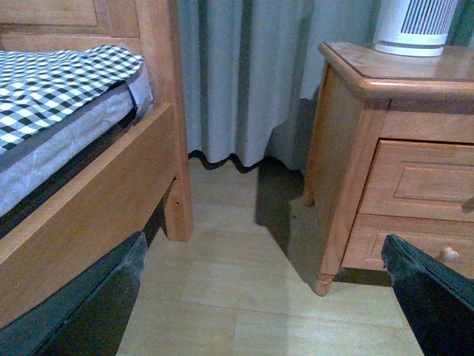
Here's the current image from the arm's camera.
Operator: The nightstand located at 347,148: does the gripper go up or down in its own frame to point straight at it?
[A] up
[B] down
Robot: [B] down
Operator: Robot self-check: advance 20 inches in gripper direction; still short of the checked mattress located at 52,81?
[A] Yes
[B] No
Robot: [B] No
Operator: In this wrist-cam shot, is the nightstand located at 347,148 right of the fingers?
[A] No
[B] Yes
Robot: [B] Yes
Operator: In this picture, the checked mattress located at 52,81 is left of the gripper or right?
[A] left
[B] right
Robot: [A] left
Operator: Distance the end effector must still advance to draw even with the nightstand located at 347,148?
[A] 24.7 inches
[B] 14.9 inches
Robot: [B] 14.9 inches
